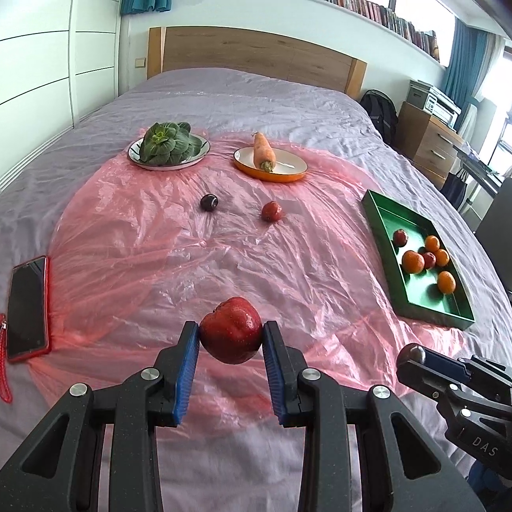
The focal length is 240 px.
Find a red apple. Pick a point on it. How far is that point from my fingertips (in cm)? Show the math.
Where the fingertips would meet: pixel (227, 328), depth ≈ 13.1 cm
Red apple: pixel (230, 333), depth ≈ 10.9 cm
Forward = object depth - fingertip depth = 10.9 - 13.1 = -2.2 cm
Right of the fingertips ≈ 0.1 cm
Down from the fingertips ≈ -0.4 cm
Total distance = √(forward² + right² + down²) = √((-2.2)² + 0.1² + (-0.4)²) = 2.2 cm
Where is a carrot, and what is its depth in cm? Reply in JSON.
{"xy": [263, 153], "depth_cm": 46.5}
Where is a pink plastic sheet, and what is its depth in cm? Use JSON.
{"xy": [140, 262], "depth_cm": 29.2}
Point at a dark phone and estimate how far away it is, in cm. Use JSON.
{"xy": [26, 312], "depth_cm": 23.2}
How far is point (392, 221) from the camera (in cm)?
44.7
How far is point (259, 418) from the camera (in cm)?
19.4
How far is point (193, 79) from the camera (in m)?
1.075
